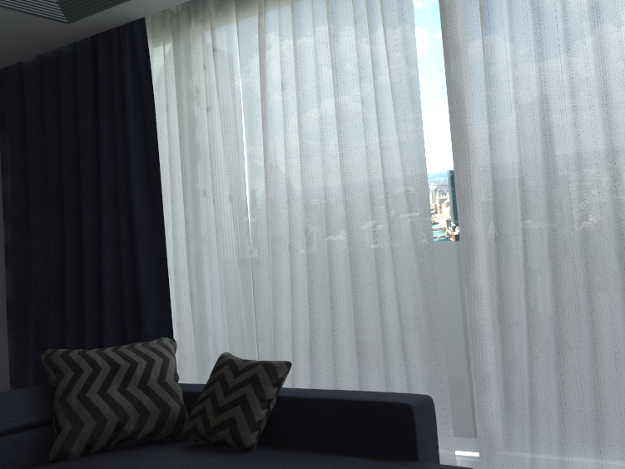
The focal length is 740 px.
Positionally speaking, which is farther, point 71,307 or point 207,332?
point 71,307

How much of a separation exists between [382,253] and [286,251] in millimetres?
607

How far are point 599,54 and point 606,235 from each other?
71cm

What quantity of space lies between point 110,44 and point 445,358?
2.84 meters

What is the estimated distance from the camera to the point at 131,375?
3.25m

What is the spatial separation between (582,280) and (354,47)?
5.25ft

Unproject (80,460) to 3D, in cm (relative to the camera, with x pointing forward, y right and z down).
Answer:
(303, -92, 90)

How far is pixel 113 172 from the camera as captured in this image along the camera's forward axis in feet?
15.1

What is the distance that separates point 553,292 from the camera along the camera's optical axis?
2951 mm

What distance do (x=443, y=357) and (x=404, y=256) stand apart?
1.62ft

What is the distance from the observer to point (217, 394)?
3.10m

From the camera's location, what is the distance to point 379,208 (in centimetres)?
354

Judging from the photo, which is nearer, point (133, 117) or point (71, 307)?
point (133, 117)

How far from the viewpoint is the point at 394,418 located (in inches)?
108

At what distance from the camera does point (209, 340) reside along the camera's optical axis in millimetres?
4247

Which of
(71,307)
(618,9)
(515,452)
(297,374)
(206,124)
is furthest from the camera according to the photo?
(71,307)

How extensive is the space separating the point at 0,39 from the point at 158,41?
3.34ft

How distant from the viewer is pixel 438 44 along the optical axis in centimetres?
344

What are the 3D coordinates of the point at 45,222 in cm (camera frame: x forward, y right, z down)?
(501, -178, -8)

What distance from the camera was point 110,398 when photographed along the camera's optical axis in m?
3.17

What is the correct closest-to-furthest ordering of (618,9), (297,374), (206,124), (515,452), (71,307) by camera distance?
(618,9)
(515,452)
(297,374)
(206,124)
(71,307)

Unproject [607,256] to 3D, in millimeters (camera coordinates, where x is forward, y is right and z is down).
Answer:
(2883, 1177, 87)
